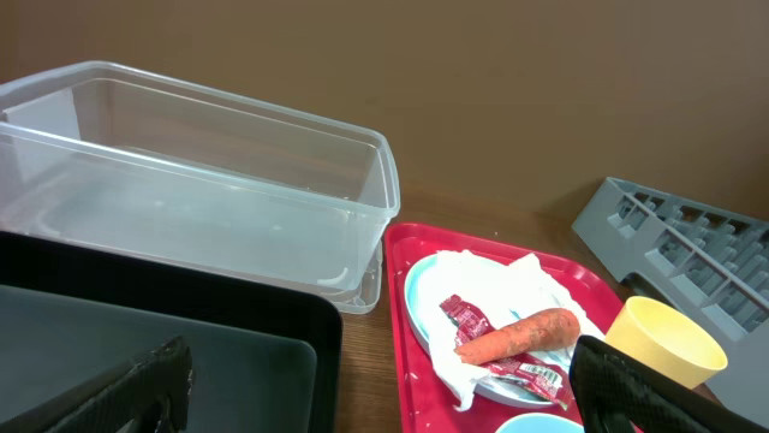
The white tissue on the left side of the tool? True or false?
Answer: false
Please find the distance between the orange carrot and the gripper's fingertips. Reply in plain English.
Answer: The orange carrot is 29.8 cm away.
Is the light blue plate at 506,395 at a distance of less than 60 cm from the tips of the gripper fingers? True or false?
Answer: true
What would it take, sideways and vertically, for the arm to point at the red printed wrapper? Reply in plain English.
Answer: Jog 12.3 cm to the right and 17.9 cm down.
